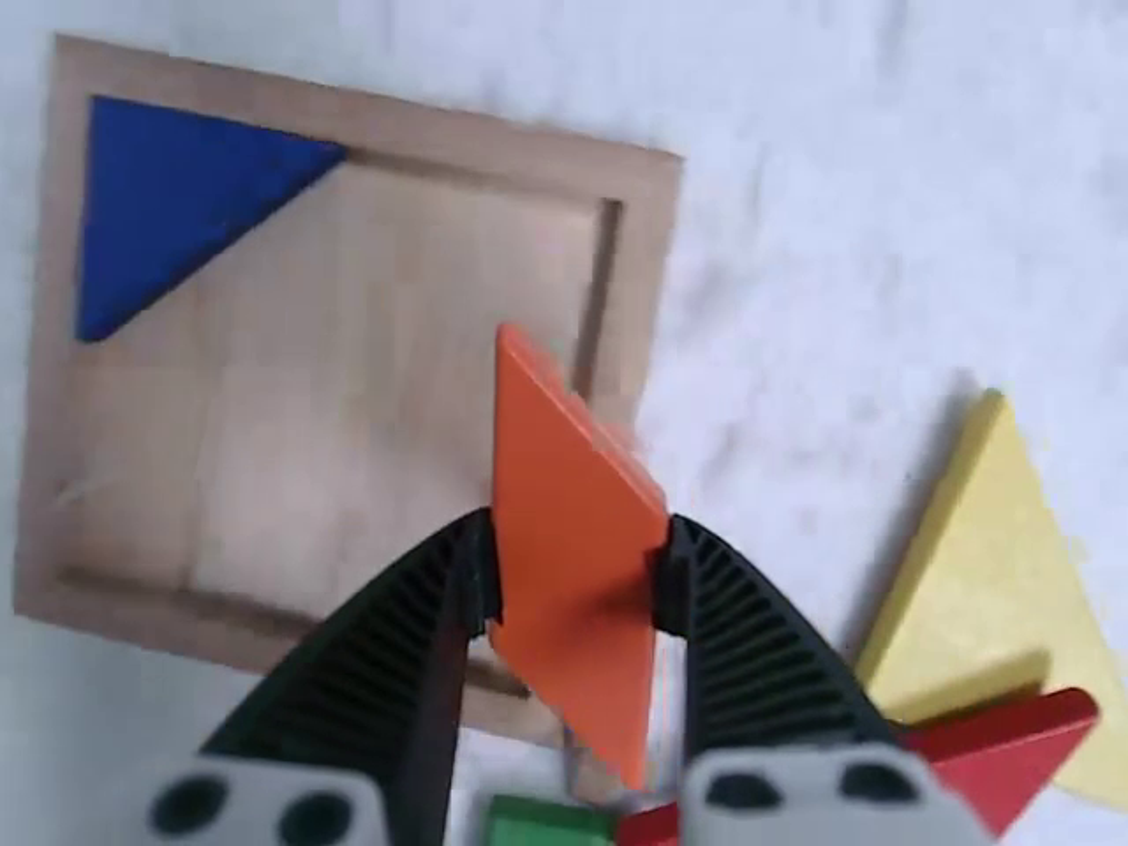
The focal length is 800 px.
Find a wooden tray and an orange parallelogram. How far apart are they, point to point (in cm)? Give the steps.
Wooden tray: at (647, 247), depth ≈ 16.3 cm
Orange parallelogram: at (568, 617), depth ≈ 13.5 cm
Difference across the image ≈ 7.0 cm
Depth difference = 16.3 - 13.5 = 2.8 cm
Distance = sqrt(difference across the image^2 + depth difference^2) = sqrt(7.0^2 + 2.8^2) = 7.5 cm
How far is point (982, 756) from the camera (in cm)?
15.9
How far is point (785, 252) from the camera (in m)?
0.16
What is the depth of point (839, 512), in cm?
17.1
